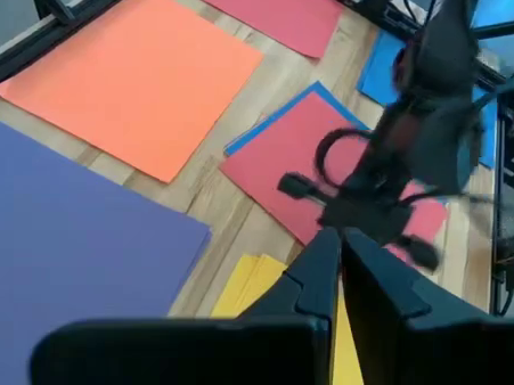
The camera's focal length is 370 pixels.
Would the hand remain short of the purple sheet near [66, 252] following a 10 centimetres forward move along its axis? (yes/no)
Yes
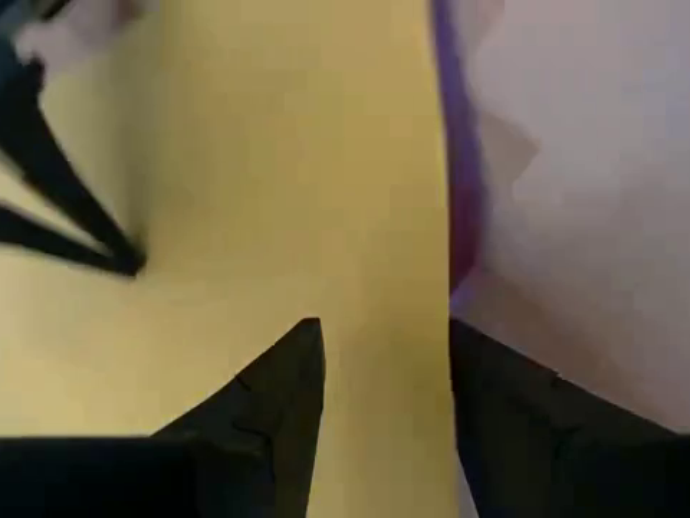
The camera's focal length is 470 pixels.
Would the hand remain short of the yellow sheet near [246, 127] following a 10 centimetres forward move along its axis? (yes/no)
No
